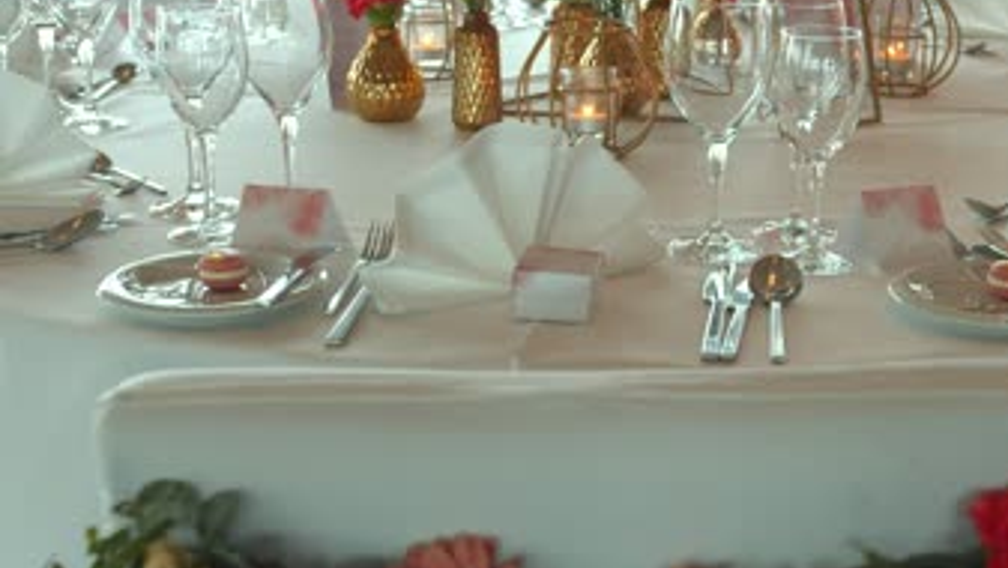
(1) Please report the distance between the lens and the folded white napkin near column 506, row 216. I need it in meters.
Solution: 1.81 meters
(2) Which has the larger distance to the camera, the gold vase near column 477, row 73 or the silver fork near column 360, row 294?
Solution: The gold vase
(3) The point at column 366, row 491 closer than 3 meters to the lens? (Y/N)
Solution: Y
(4) I need to know which is nearer the camera, the point at column 865, row 321 or the point at column 109, row 428.
Solution: The point at column 109, row 428
(5) How far away does the point at column 895, row 402 sit from the point where this was shot, in meters?
Solution: 1.27 meters
(6) What is the direct line distance between the silver fork near column 360, row 294 and the folded white napkin near column 506, row 216, in meters?
Solution: 0.14 meters
